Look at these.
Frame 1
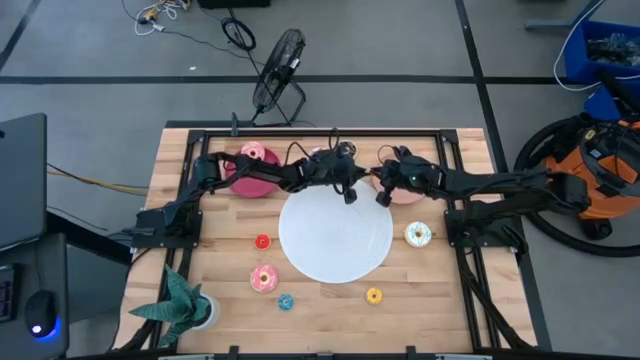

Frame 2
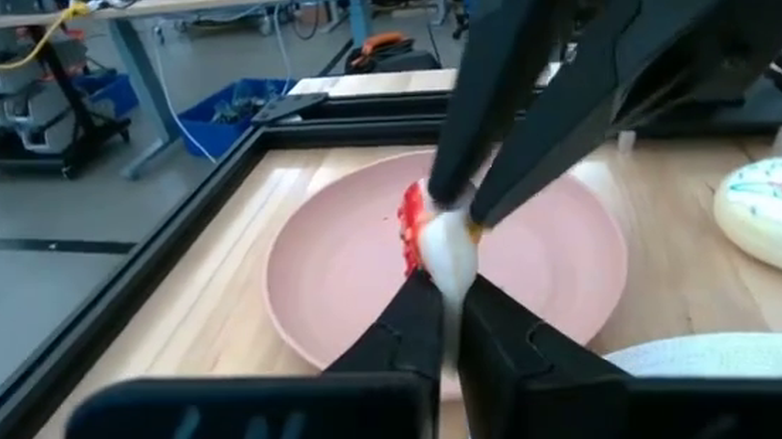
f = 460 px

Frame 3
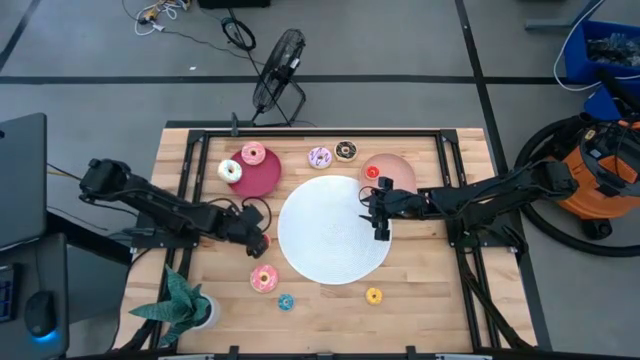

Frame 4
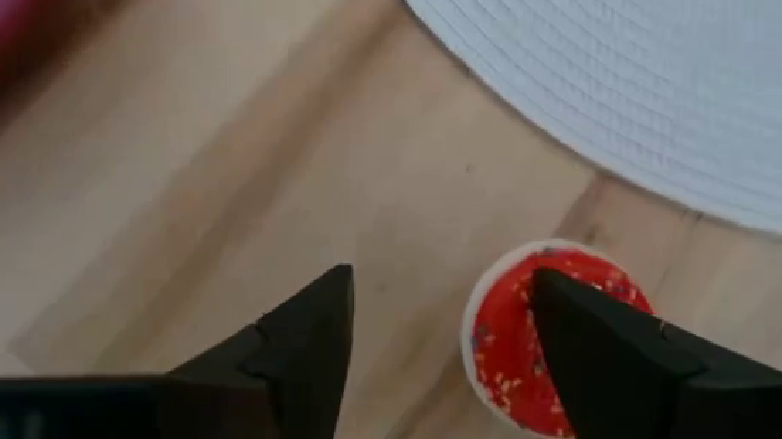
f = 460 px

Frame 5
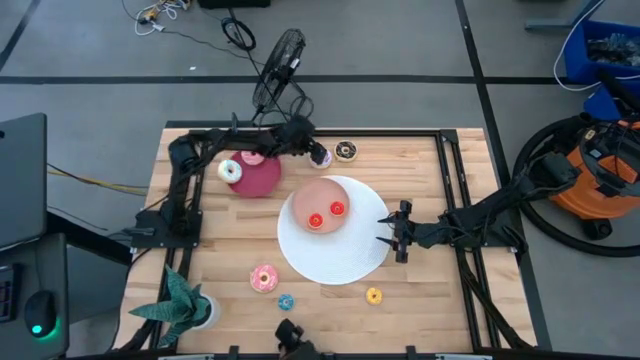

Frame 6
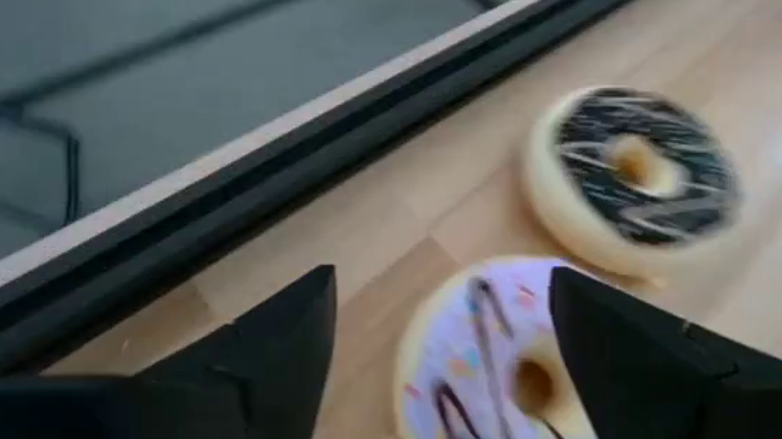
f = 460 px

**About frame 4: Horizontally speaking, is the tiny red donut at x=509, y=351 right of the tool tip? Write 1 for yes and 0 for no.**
1

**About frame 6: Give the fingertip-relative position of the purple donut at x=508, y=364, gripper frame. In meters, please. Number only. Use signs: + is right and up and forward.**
(0.017, -0.024, 0.004)

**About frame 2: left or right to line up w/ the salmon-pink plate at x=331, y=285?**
left

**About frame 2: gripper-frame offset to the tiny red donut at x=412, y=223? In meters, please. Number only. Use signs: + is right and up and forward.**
(-0.008, 0.018, -0.002)

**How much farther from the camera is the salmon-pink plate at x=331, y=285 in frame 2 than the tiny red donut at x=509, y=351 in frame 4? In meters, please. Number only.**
0.162

